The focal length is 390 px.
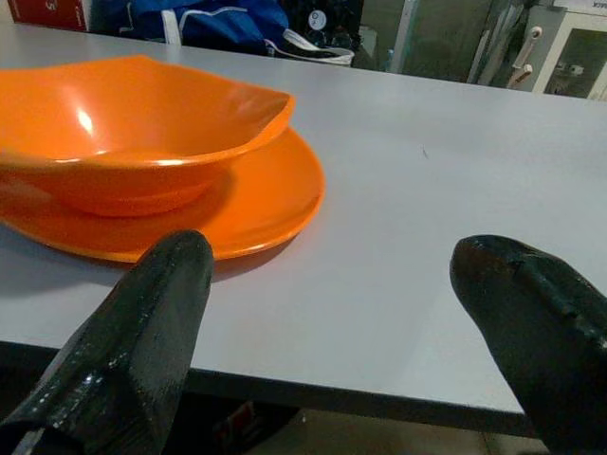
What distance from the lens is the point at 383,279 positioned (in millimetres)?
200

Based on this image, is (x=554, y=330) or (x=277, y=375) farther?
(x=277, y=375)

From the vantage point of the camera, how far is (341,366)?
0.155 metres

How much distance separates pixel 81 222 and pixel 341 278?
0.141 metres

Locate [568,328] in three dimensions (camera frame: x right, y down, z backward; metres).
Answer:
(0.046, 0.018, -0.065)

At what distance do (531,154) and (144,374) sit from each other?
1.508 ft

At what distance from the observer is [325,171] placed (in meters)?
0.302

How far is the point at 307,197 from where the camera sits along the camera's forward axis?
9.69 inches

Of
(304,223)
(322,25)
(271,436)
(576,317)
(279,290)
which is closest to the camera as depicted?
(576,317)

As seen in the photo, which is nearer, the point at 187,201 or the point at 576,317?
the point at 576,317

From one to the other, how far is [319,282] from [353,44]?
33.35 inches

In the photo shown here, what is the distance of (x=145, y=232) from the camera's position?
20.7 cm

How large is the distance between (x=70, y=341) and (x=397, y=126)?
426mm

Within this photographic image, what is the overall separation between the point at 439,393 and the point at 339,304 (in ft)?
0.187

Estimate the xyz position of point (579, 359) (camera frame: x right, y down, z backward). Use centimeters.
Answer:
(4.6, 2.3, -6.4)

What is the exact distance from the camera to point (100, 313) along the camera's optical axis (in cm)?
6.4

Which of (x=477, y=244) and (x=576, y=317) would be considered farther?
(x=477, y=244)

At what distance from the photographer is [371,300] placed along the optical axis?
0.186 meters

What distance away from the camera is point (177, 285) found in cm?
7.6

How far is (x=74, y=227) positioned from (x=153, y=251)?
14.6cm

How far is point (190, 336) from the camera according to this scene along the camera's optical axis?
0.272 feet

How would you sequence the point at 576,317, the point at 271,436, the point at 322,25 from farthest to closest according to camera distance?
1. the point at 322,25
2. the point at 271,436
3. the point at 576,317

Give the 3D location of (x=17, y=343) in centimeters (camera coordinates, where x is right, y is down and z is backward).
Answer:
(-11.3, 4.7, -15.1)
